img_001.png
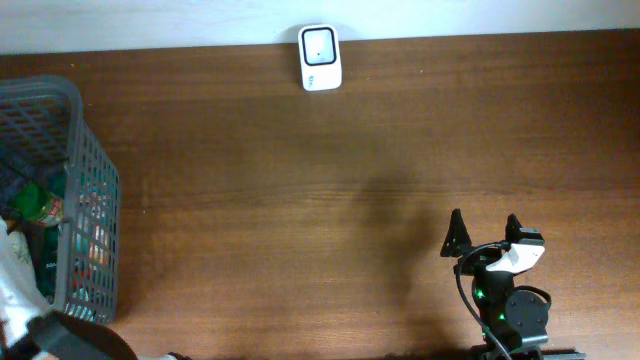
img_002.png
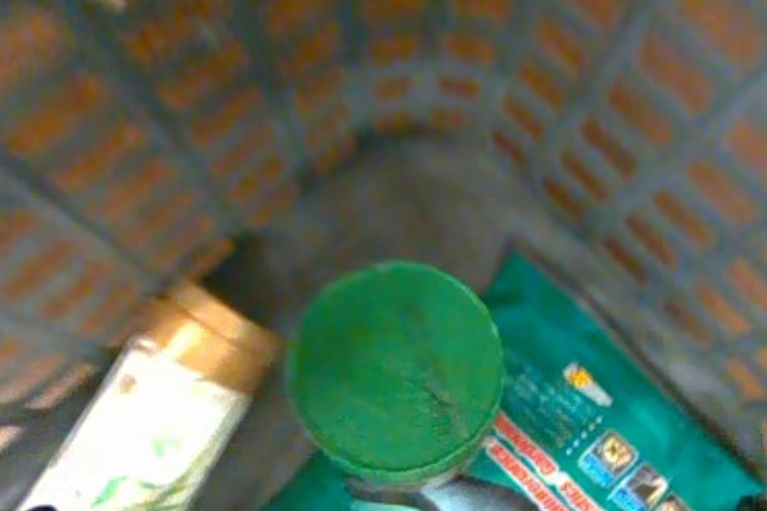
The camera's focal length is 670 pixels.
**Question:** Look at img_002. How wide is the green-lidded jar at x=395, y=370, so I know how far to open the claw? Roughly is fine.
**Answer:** 65 millimeters

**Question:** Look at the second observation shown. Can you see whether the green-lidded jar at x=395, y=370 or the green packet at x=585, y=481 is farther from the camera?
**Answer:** the green packet

